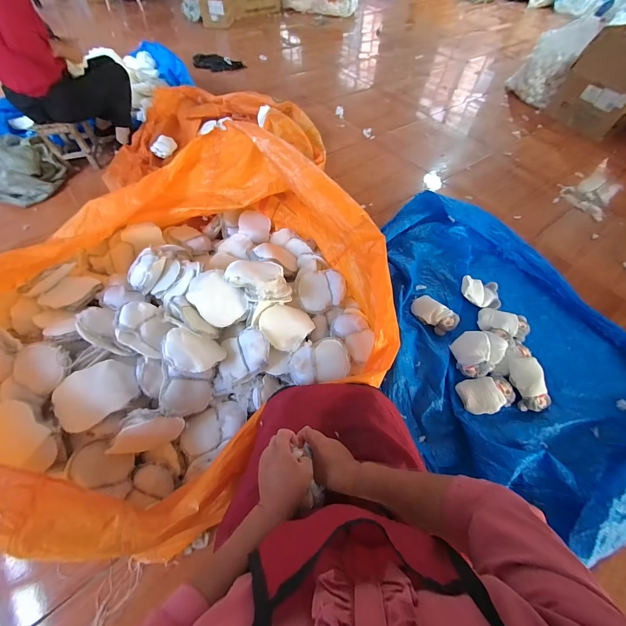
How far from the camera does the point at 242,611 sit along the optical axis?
24.2 centimetres

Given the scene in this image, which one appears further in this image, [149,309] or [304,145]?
[304,145]

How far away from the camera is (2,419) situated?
2.094 feet

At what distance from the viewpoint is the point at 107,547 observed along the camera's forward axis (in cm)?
49.9

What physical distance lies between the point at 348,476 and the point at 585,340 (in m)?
1.248

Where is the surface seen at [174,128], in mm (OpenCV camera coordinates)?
(-895, -1196, 1829)

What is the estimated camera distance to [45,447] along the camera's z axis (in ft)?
2.095

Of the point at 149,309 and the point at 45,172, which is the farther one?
the point at 45,172

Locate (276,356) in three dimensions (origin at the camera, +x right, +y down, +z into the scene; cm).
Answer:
(-10.7, 12.8, 83.5)

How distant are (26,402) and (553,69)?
3.200 m

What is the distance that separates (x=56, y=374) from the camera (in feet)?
2.303

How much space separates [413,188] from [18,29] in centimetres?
195.2

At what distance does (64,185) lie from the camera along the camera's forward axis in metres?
1.544

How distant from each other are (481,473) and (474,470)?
0.055ft

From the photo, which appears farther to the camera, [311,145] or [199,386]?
[311,145]

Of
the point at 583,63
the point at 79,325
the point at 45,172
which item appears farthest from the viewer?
the point at 583,63

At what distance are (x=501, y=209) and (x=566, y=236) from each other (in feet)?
1.119

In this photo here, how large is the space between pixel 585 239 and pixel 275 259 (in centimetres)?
155.3

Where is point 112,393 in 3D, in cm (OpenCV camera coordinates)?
(-49.7, 20.0, 70.0)

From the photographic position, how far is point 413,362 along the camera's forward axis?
104.6 centimetres

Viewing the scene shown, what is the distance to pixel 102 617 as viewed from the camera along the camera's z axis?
26.74 inches

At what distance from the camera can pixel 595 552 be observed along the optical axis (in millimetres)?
733

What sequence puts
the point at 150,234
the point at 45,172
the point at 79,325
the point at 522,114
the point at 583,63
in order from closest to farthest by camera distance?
the point at 79,325
the point at 150,234
the point at 45,172
the point at 583,63
the point at 522,114
